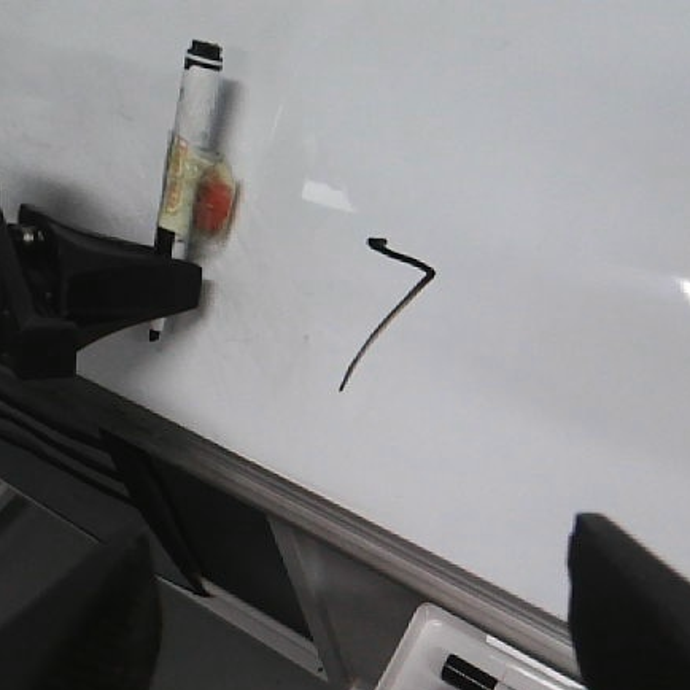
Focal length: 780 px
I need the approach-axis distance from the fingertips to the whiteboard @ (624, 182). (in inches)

6.9 in

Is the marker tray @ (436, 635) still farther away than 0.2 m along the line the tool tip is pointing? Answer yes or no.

yes

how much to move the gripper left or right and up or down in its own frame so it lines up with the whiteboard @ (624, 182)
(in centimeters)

9.4 cm right and 3.5 cm up

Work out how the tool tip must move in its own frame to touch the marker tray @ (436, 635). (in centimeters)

4.9 cm right, 24.0 cm down and 27.7 cm forward

